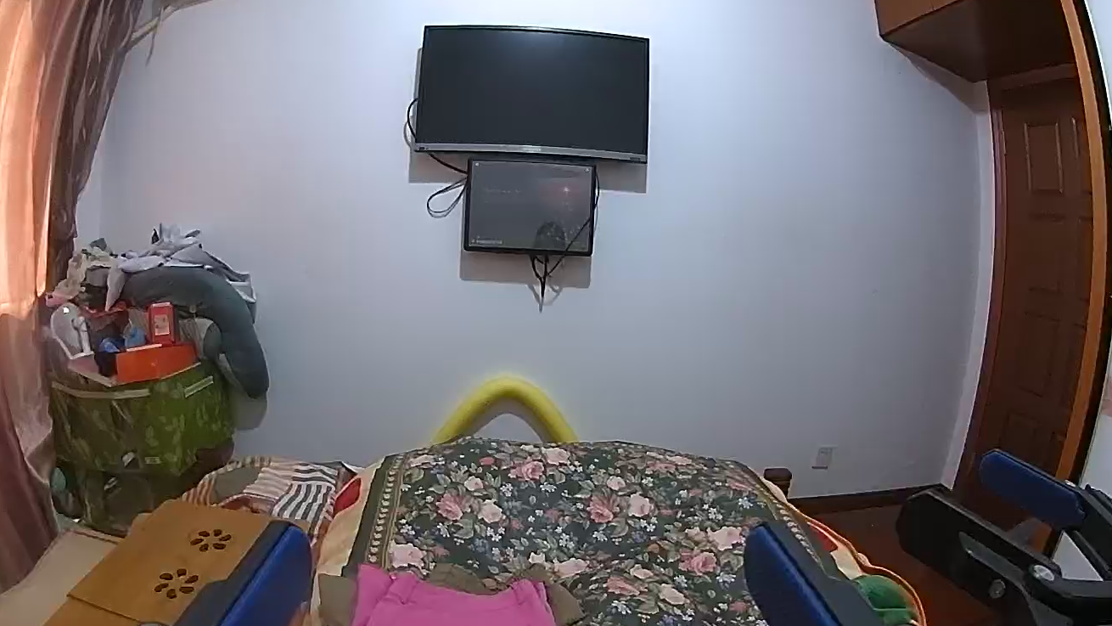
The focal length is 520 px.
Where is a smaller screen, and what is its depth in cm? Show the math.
Position in the image: (530, 205)
Opposite edges: (462, 206), (595, 214)
Span in pixels = sqrt((595 - 462)^2 + (214 - 206)^2) = 133 px
True span ≈ 41.1 cm
Distance = focal length * true span / span in pixels = 520 * 41.1 / 133 = 160.7 cm
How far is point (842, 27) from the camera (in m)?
1.468
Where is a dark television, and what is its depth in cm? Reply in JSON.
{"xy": [532, 91], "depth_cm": 145.7}
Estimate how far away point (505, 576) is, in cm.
77.8
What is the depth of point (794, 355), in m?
1.783
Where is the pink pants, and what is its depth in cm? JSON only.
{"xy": [452, 624], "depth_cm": 58.0}
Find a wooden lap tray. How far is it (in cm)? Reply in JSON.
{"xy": [182, 565], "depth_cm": 67.9}
